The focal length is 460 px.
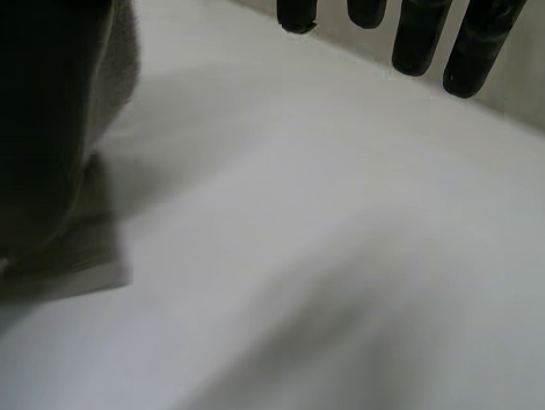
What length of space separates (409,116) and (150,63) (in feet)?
1.102

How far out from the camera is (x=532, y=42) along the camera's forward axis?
0.558 meters

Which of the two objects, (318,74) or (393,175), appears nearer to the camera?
(393,175)

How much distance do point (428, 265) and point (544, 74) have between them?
0.364m

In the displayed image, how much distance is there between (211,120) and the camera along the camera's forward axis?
48.2cm

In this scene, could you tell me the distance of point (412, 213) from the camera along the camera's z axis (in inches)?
16.23

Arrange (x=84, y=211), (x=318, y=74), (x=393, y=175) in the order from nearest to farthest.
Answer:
(x=84, y=211), (x=393, y=175), (x=318, y=74)

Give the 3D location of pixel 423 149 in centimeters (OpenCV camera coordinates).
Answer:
(16.9, -6.2, 50.6)

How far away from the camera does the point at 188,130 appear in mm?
459

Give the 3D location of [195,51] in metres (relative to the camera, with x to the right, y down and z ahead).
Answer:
(-0.108, -0.214, 0.632)

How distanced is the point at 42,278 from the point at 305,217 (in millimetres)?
198

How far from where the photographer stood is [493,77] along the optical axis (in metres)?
0.605

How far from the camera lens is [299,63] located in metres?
0.658

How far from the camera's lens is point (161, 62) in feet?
1.926

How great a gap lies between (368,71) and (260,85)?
19.6cm

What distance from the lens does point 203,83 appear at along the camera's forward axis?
0.555 m

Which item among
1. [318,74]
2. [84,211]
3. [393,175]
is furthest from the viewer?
[318,74]

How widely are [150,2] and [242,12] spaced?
16.6cm

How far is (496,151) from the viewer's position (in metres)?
0.527

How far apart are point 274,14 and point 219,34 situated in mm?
159

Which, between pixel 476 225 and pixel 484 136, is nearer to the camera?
pixel 476 225

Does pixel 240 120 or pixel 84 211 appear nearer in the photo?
pixel 84 211

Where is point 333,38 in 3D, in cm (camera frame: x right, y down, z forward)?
(10.2, -27.6, 74.9)
